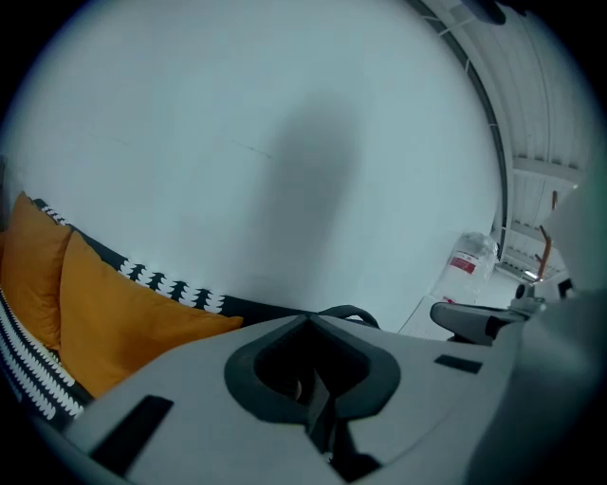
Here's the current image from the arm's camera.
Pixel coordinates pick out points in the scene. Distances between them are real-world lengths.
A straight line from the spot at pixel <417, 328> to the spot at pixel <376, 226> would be 78 cm long.
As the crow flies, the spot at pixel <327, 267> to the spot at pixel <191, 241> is 39 cm.
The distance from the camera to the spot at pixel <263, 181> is 31 cm.
